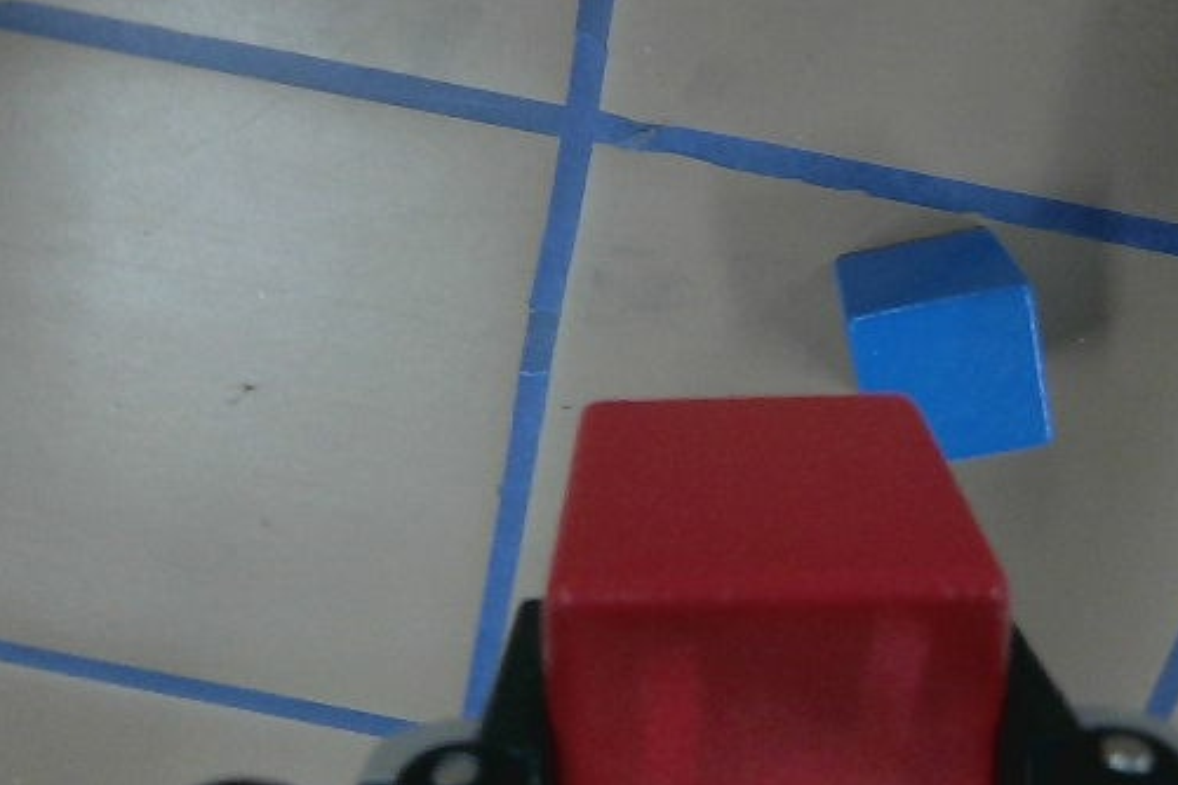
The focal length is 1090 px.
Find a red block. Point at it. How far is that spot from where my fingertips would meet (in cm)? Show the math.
Where the fingertips would meet: at (755, 654), depth ≈ 16.0 cm
Red block: at (777, 612), depth ≈ 11.7 cm
Ahead = object depth - fingertip depth = 11.7 - 16.0 = -4.3 cm
Right of the fingertips ≈ -0.1 cm
Down from the fingertips ≈ -2.0 cm
Total distance = √(ahead² + right² + down²) = √((-4.3)² + (-0.1)² + (-2.0)²) = 4.7 cm
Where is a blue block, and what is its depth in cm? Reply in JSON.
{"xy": [939, 309], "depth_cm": 28.9}
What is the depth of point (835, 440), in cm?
14.6
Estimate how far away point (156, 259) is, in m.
0.35
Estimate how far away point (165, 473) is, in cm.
37.4
